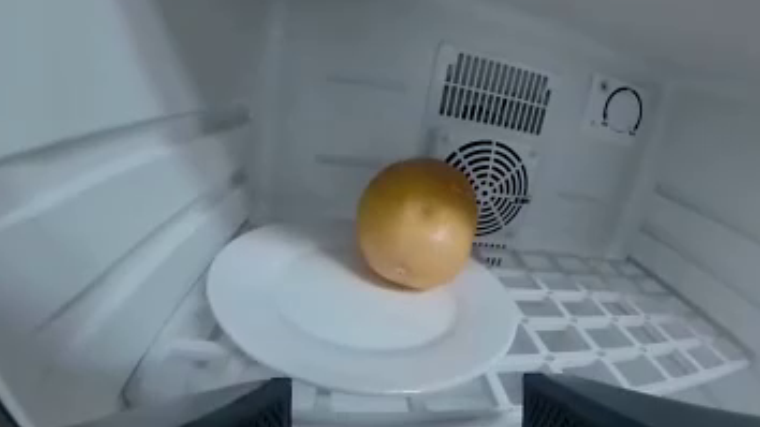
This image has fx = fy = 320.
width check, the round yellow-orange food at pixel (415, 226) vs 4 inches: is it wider no
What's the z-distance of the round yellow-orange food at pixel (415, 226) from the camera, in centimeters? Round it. Its depth is about 15 centimeters.
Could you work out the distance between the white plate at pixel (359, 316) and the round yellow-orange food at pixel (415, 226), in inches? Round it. Best guess: 2 inches.
